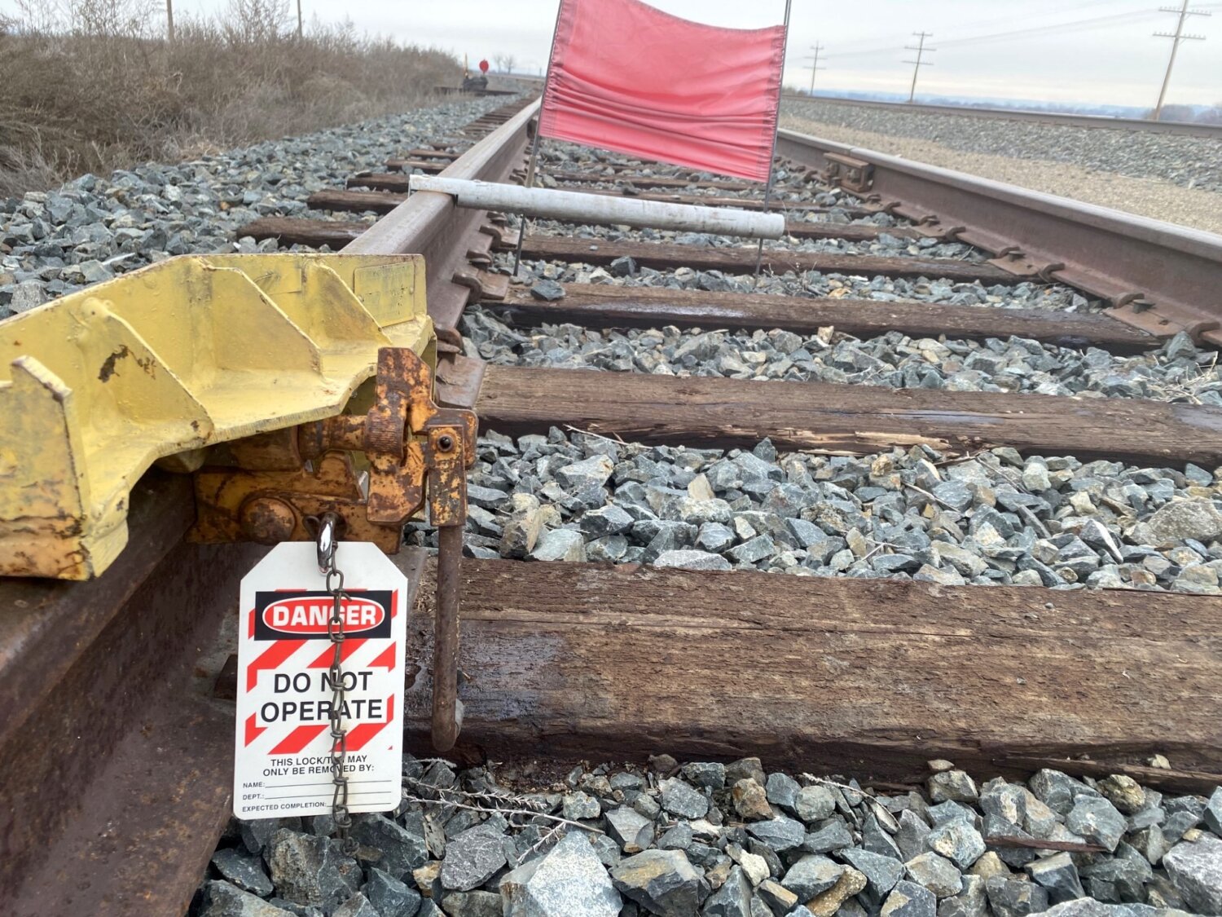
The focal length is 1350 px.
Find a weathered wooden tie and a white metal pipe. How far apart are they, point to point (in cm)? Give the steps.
Weathered wooden tie: at (816, 313), depth ≈ 284.2 cm
White metal pipe: at (603, 208), depth ≈ 288.9 cm
Difference in the image plane ≈ 50.5 cm
Depth difference = 288.9 - 284.2 = 4.7 cm
Straight-line distance = √(difference in the image plane² + depth difference²) = √(50.5² + 4.7²) = 50.7 cm
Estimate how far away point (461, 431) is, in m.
1.26
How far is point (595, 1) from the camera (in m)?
3.64
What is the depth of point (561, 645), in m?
1.53
